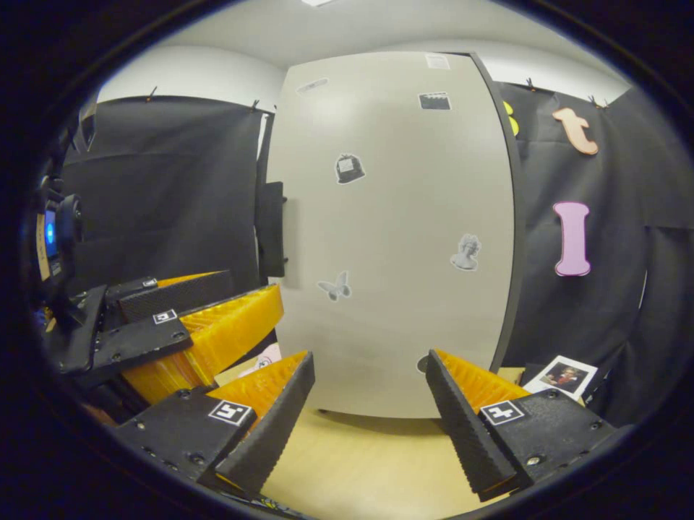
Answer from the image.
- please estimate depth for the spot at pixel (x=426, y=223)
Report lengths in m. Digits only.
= 0.246
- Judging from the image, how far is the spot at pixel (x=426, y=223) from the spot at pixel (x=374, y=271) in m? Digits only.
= 0.088
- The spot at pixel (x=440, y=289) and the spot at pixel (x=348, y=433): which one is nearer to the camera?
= spot at pixel (x=440, y=289)
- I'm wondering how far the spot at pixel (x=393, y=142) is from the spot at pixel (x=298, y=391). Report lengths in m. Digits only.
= 0.294
